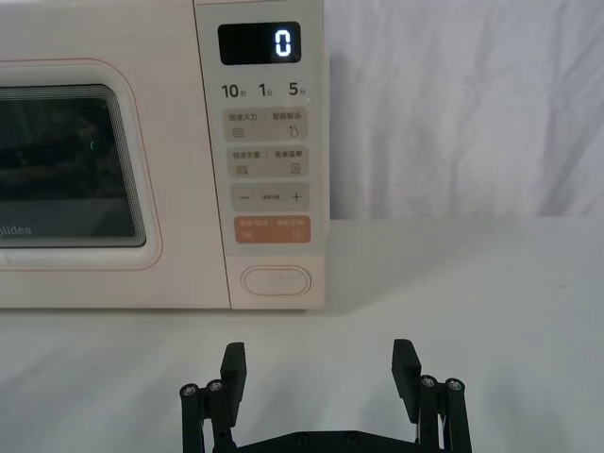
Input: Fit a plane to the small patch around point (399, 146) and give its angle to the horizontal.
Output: About 90 degrees
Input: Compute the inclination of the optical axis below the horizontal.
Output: About 24 degrees
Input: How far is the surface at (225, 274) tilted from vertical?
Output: About 0 degrees
